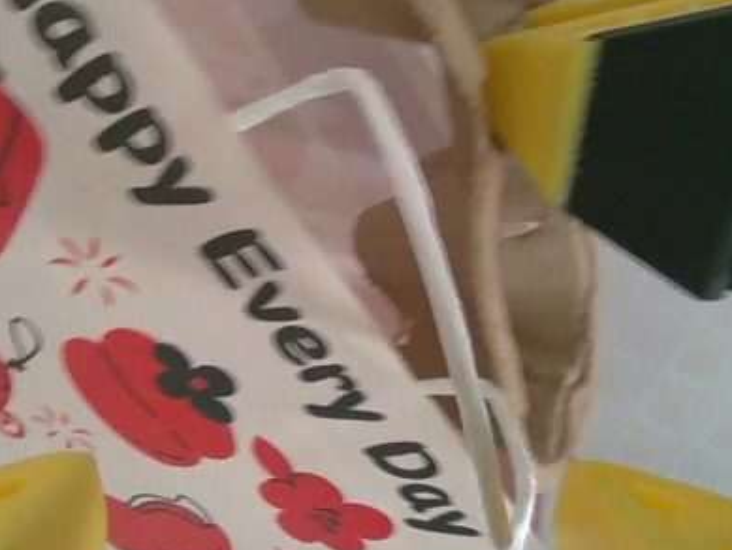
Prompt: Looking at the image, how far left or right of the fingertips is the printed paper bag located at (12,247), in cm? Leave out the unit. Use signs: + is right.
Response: -8.5

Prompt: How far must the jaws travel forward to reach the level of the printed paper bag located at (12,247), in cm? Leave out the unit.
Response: 10.1

